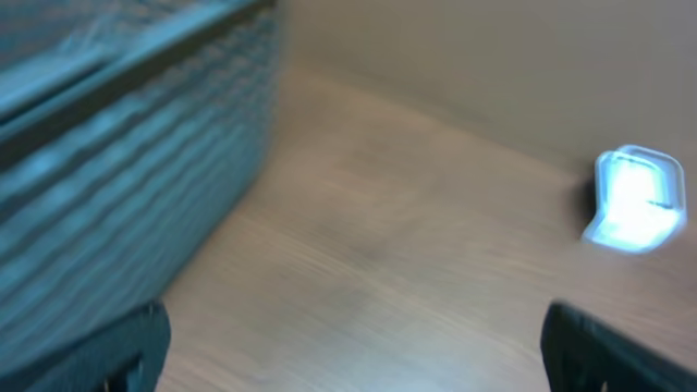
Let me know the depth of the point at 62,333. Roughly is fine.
It's roughly 0.23 m from the lens.
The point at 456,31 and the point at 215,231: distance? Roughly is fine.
Close to 0.49 m.
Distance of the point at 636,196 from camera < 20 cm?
No
